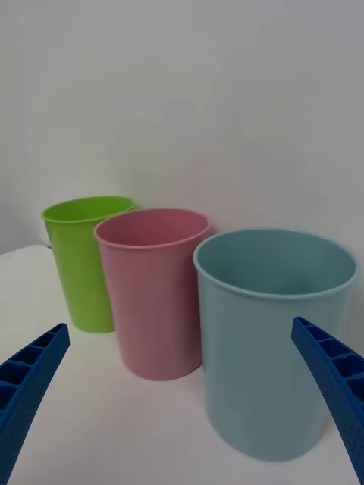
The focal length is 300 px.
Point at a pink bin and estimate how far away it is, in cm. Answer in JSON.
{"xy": [155, 292], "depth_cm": 38.1}
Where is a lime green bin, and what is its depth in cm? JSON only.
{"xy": [84, 261], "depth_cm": 49.1}
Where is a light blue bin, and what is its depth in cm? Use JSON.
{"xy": [273, 340], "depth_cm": 26.2}
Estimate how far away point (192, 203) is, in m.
0.493
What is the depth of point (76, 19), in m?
0.521
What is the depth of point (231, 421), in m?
0.333
